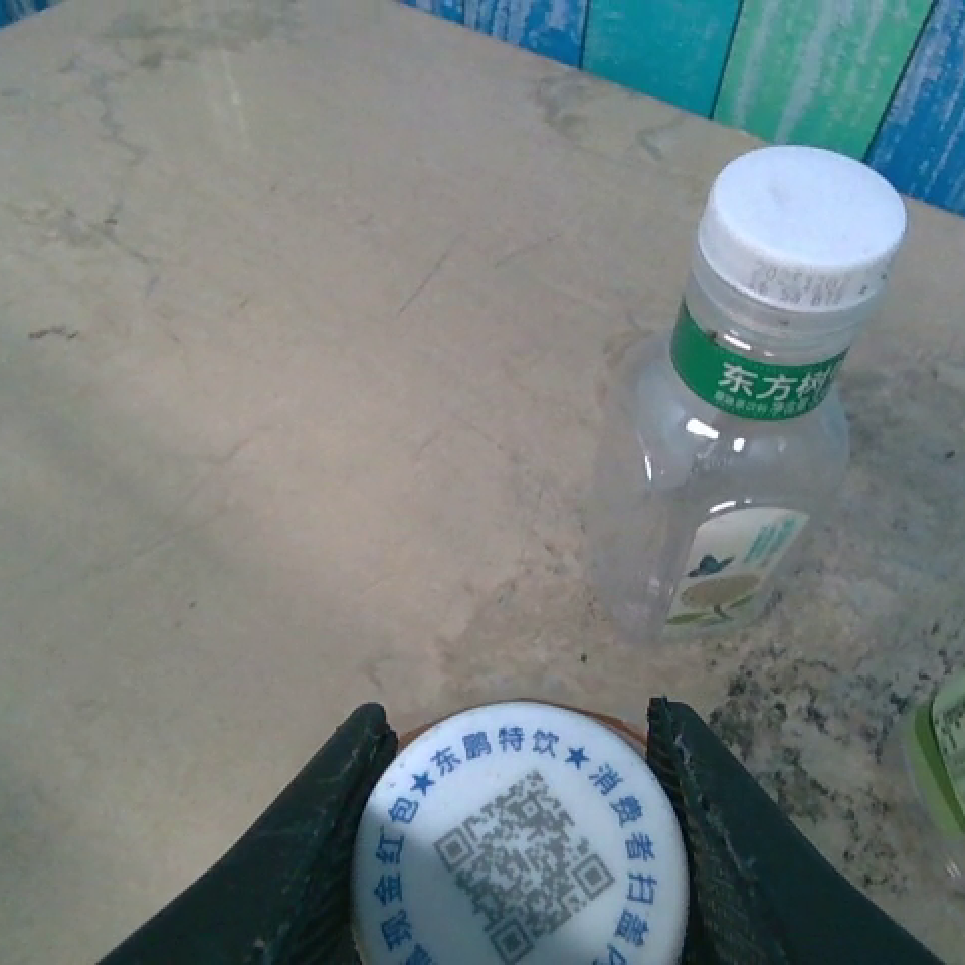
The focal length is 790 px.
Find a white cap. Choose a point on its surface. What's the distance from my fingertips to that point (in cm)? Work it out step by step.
Where the fingertips would meet: at (525, 746), depth ≈ 9.6 cm
White cap: at (519, 839), depth ≈ 7.1 cm
Forward = object depth - fingertip depth = 7.1 - 9.6 = -2.5 cm
Right of the fingertips ≈ -0.1 cm
Down from the fingertips ≈ 0.0 cm
Distance = sqrt(forward^2 + right^2 + down^2) = sqrt((-2.5)^2 + (-0.1)^2 + 0.0^2) = 2.5 cm
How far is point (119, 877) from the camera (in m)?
0.230
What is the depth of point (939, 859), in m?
0.235
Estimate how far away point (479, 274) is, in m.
0.381
